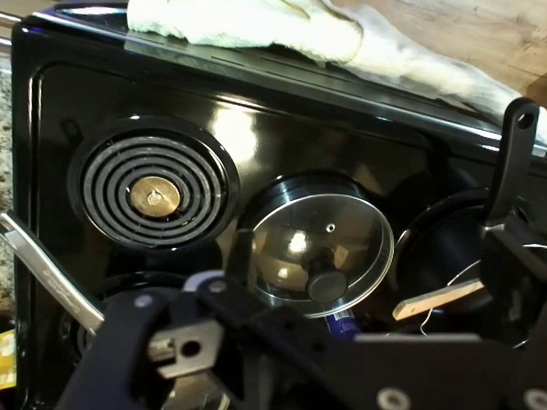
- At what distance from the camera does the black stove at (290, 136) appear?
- approximately 0.484 meters
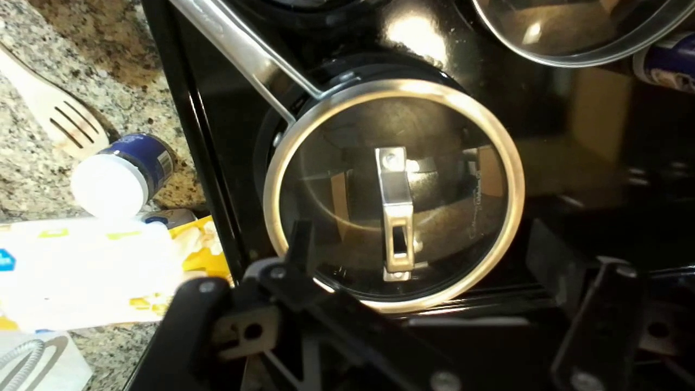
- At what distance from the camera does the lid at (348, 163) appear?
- approximately 0.345 meters
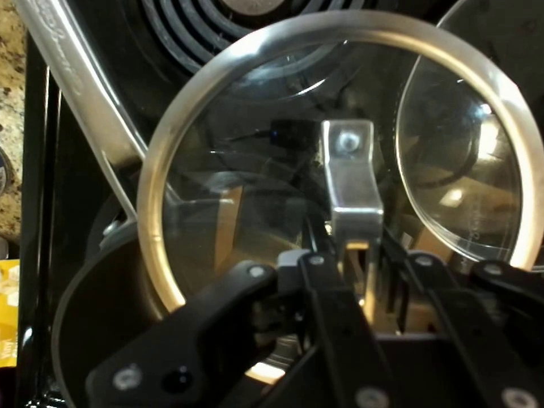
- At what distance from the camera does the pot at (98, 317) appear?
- approximately 0.261 meters
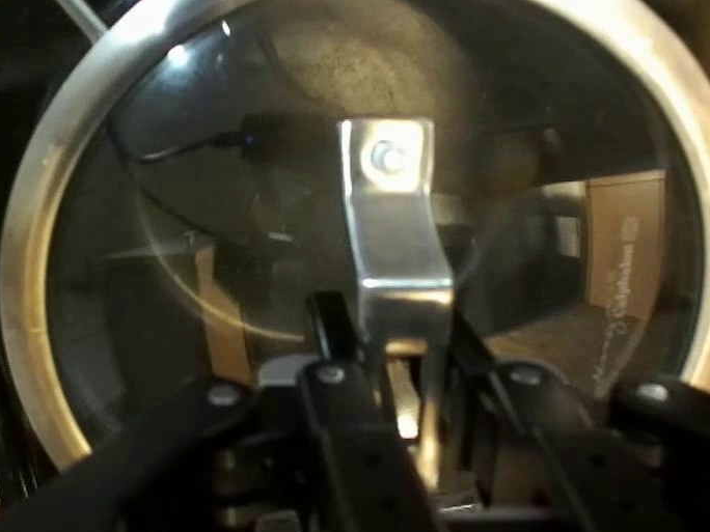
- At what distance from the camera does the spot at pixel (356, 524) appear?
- approximately 0.084 meters
